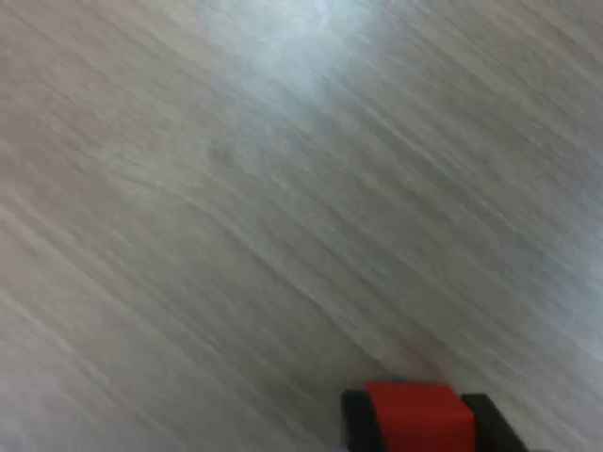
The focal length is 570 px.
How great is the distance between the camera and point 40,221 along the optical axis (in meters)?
0.179

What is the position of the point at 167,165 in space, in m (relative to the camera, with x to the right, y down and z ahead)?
(-0.041, -0.019, 0.176)

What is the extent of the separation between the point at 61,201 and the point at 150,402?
6.8 centimetres

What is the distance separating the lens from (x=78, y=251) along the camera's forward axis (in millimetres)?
178

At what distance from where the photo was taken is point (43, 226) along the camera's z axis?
0.179 meters

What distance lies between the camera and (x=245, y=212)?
0.175 metres

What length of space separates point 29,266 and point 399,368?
11.7 centimetres

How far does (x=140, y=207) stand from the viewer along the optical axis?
177mm

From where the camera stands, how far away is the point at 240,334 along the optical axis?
0.176 metres

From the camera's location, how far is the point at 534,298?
0.171 m

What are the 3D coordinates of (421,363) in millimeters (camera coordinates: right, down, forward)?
(36, 41, 173)

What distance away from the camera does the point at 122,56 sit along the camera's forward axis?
17.6 centimetres

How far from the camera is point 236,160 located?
0.175 m

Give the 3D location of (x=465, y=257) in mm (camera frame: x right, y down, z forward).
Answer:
(49, 9, 172)

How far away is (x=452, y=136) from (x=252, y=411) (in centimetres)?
10.3

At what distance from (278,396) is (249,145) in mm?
77

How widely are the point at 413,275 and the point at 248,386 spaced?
0.061 meters

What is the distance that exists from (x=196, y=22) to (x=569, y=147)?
0.381 feet
